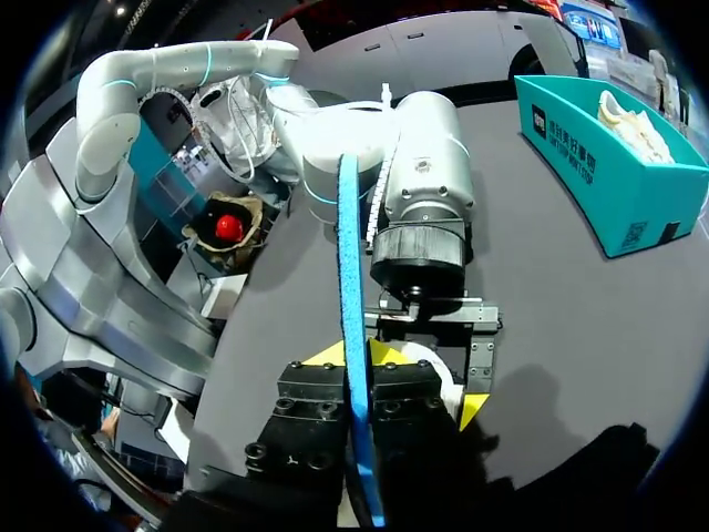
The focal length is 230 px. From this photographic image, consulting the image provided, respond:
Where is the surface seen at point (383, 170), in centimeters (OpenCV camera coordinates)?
(2.9, -9.4, 24.6)

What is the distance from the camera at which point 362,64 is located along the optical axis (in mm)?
1681

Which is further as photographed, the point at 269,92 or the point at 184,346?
the point at 184,346

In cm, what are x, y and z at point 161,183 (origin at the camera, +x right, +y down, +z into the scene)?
(-167.9, -61.9, 141.8)

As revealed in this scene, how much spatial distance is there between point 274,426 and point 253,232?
1.848 metres

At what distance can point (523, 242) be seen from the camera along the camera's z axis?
247 millimetres

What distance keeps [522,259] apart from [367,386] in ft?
0.823

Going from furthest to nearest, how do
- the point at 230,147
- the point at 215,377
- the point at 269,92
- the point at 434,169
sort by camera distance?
the point at 230,147
the point at 269,92
the point at 215,377
the point at 434,169

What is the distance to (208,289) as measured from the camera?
964mm

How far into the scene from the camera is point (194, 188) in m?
1.752

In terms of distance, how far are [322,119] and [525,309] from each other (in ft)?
1.062

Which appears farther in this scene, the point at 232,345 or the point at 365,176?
the point at 232,345

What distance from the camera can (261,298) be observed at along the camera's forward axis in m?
0.393

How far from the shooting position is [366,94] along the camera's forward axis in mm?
1938

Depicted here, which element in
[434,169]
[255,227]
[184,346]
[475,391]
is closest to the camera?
[475,391]

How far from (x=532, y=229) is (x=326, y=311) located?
0.306m

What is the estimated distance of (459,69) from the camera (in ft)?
4.944

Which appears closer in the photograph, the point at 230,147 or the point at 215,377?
the point at 215,377

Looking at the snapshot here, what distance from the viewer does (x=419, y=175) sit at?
8.09 inches

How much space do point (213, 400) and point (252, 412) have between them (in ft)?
0.342

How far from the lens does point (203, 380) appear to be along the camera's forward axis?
0.536 meters

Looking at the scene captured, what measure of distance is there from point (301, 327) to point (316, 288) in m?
0.065

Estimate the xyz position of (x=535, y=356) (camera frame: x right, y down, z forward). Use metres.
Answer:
(0.175, 0.099, 0.165)
